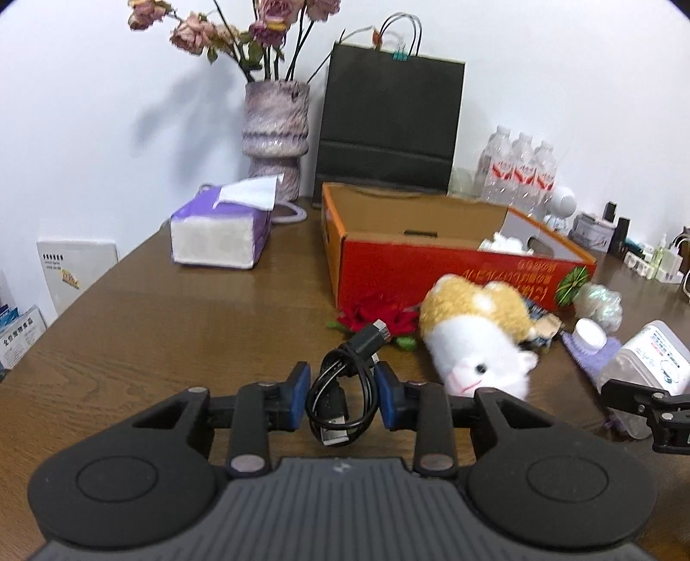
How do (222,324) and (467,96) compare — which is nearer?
(222,324)

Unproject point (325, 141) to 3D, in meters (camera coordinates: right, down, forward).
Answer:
(-0.033, -0.270, 0.542)

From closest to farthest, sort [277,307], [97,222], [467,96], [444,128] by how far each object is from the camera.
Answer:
[277,307] → [444,128] → [467,96] → [97,222]

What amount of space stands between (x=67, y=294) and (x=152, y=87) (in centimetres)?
76.0

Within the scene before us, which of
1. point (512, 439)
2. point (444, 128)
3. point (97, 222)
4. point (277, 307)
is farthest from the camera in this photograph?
point (97, 222)

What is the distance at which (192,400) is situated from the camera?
8.7 centimetres

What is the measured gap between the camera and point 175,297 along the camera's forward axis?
0.288 meters

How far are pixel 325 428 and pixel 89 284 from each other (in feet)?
3.466

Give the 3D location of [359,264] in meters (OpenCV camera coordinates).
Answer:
(0.013, -0.022, 0.272)

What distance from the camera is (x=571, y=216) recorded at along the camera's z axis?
2.332 feet

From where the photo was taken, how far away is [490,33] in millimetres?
497

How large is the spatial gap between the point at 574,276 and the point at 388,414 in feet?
1.103

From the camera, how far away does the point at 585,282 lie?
320mm

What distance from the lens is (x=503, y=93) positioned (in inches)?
22.45

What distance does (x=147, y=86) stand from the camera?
0.555 metres

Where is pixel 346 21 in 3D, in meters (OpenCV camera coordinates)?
(0.007, -0.565, 0.504)

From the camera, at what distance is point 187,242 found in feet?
1.071

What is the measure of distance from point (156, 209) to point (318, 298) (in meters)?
0.639

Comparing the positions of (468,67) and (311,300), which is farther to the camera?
(468,67)

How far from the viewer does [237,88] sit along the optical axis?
0.582 meters

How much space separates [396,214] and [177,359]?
38.1 cm

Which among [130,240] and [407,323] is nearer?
[407,323]

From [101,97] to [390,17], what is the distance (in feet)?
2.412
